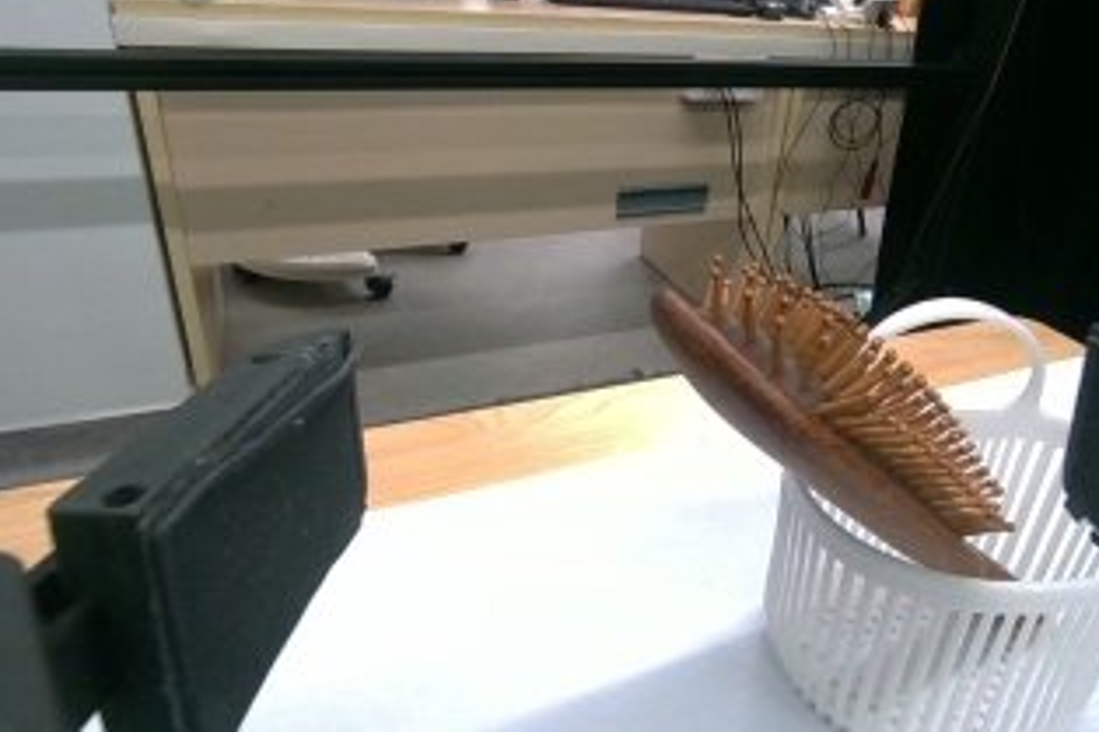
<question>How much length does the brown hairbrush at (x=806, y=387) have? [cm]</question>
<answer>10.7 cm</answer>
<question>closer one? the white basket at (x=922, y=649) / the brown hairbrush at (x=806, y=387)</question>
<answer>the brown hairbrush</answer>
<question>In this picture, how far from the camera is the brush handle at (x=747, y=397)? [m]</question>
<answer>0.181 m</answer>
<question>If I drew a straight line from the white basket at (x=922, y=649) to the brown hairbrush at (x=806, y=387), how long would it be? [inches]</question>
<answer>4.6 in</answer>
